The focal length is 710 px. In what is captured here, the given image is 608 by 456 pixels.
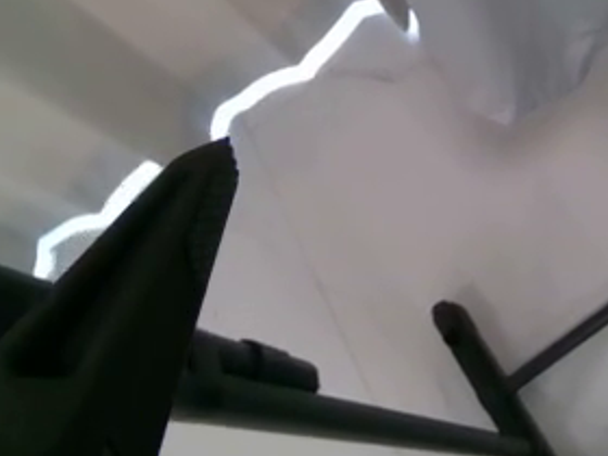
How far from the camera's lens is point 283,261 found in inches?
42.54

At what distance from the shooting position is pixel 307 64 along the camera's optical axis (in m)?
1.193

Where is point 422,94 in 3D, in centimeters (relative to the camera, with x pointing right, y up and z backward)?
(17.6, 19.9, -104.1)

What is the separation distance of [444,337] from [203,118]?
0.581m

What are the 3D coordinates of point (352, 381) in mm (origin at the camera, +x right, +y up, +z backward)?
(68, -200, -953)

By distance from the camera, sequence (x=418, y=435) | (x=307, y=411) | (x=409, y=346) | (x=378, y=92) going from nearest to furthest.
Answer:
(x=307, y=411)
(x=418, y=435)
(x=409, y=346)
(x=378, y=92)

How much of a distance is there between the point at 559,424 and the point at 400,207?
363 millimetres

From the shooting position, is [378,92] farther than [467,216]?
Yes

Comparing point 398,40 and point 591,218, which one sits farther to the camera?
point 398,40

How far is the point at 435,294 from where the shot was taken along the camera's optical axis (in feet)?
3.025

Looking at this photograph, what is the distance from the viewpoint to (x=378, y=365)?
939mm

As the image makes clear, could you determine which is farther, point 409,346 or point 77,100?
point 77,100

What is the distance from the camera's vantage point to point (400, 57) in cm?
108.5

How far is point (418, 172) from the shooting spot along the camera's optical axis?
0.998 metres

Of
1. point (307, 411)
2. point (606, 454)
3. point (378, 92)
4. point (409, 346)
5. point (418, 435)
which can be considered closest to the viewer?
point (307, 411)

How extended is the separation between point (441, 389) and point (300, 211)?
1.166 ft

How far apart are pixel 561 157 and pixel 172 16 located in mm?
615

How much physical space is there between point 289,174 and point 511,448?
565 millimetres

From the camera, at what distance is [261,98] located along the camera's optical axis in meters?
1.219

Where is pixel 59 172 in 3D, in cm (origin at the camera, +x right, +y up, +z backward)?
(-38.8, 9.4, -125.8)

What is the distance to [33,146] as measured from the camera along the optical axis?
119.9 cm

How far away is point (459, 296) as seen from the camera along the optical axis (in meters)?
0.902

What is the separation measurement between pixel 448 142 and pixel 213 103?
17.13 inches
